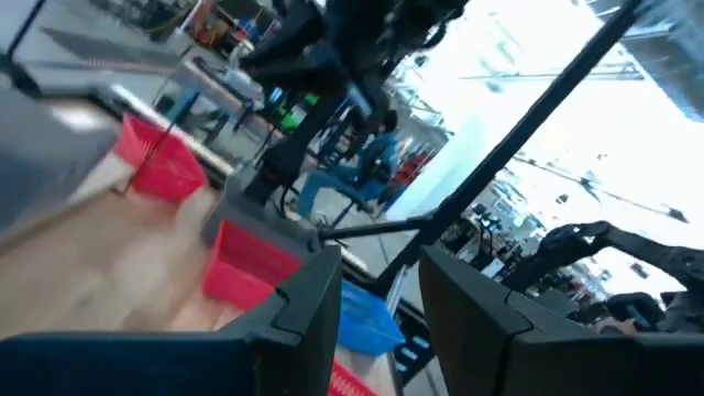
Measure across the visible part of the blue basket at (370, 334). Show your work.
Physical size ≈ 11.2 cm
Edges: (370, 354), (375, 296)
Size in the image = √((375 − 370)² + (354 − 296)²) = 58 px
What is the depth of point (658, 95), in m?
2.793
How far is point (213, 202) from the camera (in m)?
0.681
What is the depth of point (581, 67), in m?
0.761
